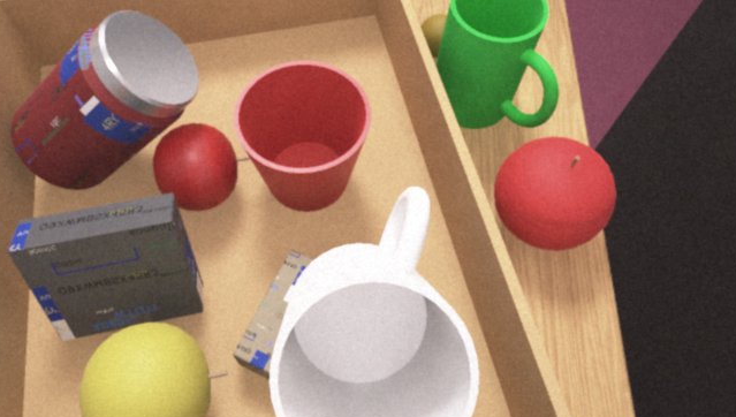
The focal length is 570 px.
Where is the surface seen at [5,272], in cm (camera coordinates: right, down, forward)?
(-22.5, 4.0, 34.5)

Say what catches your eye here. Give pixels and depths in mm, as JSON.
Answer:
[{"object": "jar", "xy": [105, 101], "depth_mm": 319}, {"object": "mug", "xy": [492, 62], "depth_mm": 386}, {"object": "box", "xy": [109, 266], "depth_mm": 322}]

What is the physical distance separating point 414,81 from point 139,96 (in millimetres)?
195

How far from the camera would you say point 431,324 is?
31.2 centimetres

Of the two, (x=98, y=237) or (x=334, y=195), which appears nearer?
(x=98, y=237)

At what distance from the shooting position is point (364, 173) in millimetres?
427

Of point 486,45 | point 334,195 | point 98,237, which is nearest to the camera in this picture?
point 98,237

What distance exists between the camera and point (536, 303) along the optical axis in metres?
0.392

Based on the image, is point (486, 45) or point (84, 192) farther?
point (84, 192)

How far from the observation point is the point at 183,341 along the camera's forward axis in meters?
0.310

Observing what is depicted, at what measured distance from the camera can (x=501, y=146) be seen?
0.448 metres

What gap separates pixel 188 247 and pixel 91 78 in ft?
0.372

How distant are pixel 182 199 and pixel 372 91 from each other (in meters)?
0.181

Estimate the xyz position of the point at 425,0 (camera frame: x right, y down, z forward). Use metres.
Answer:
(0.052, -0.190, 0.517)

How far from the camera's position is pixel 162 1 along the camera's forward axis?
432 mm

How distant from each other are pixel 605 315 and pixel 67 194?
385 millimetres

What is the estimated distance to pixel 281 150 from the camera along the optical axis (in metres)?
0.427

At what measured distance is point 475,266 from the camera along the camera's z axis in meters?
0.366
